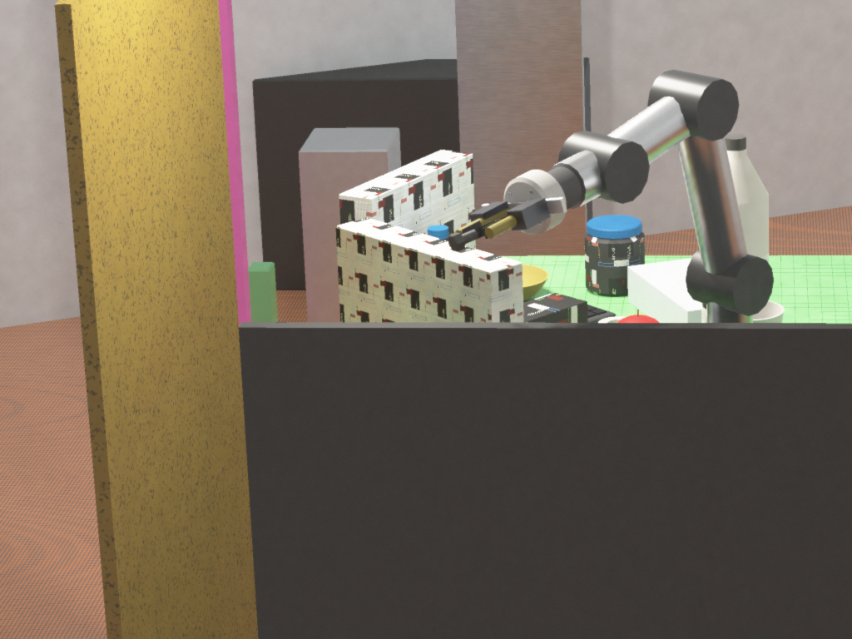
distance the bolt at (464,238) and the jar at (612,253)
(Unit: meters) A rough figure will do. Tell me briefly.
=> approx 0.9 meters
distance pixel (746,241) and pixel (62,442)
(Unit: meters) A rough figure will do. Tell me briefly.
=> approx 2.7 meters
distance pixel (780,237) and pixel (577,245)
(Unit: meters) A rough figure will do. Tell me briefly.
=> approx 1.0 meters
